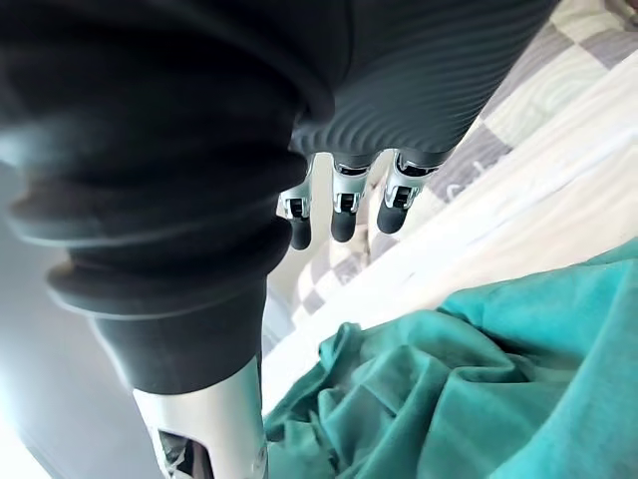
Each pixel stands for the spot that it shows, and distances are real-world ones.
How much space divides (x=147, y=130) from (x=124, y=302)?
0.031 metres

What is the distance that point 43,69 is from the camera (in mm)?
44

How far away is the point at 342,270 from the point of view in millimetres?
886

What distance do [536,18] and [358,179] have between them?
0.318ft

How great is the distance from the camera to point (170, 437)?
72 millimetres

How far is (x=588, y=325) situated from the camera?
10.4 centimetres

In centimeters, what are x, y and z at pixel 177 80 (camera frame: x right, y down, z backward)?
(-1.9, -2.4, -4.2)

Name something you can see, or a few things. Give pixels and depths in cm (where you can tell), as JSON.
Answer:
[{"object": "teal cloth", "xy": [478, 379]}, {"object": "checked fabric", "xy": [558, 60], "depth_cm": 36.9}]

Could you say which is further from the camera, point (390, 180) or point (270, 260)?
point (390, 180)

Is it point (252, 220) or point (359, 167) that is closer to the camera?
point (252, 220)

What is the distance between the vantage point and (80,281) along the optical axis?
5.5cm

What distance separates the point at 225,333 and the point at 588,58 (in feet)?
1.689

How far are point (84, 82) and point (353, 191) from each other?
13.6 centimetres

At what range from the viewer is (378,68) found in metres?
0.062

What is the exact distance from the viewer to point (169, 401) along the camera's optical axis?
69 millimetres

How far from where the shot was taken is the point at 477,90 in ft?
0.243

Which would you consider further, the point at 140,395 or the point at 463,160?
the point at 463,160

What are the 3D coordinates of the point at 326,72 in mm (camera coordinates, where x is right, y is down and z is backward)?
(3, -34, -57)
